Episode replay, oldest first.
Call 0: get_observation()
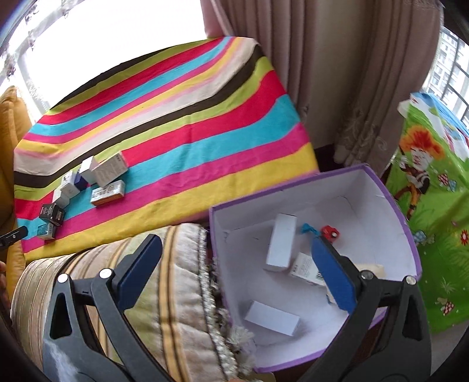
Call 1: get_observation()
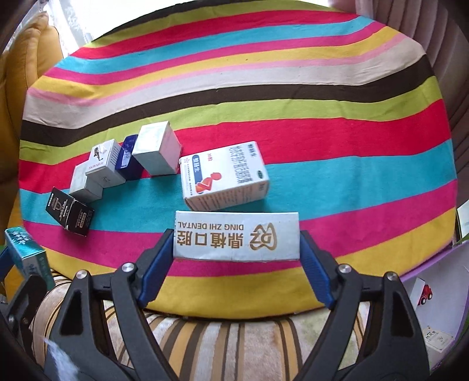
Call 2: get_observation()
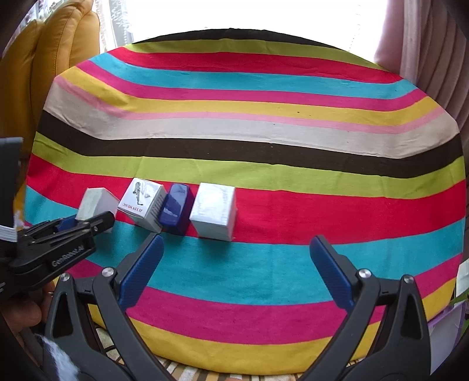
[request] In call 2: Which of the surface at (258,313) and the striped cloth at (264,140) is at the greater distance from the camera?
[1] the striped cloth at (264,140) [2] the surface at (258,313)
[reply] [1]
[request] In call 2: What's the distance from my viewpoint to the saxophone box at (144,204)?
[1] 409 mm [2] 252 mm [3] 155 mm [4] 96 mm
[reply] [3]
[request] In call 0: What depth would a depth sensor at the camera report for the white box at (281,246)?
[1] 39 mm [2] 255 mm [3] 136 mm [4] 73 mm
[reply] [2]
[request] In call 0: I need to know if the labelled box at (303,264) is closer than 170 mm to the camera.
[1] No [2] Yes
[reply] [1]
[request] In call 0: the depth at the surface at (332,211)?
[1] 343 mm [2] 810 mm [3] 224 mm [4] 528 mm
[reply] [1]
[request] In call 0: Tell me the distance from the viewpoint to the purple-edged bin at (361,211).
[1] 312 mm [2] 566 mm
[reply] [1]
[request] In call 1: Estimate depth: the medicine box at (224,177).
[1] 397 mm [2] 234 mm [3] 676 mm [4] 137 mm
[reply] [4]
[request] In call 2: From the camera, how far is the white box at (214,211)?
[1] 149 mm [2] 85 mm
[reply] [1]
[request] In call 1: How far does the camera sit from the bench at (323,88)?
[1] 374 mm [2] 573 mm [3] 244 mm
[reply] [3]
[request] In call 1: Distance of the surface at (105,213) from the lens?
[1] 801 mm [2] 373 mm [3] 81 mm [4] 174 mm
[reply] [4]
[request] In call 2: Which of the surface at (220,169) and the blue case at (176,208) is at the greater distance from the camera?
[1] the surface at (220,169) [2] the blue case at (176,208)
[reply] [1]
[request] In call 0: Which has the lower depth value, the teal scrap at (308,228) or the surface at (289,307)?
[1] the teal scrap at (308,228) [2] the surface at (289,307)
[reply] [2]
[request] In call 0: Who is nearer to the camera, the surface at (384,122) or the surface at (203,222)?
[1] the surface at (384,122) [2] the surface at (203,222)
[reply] [2]
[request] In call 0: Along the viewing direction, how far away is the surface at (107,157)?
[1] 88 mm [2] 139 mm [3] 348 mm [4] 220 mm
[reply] [3]
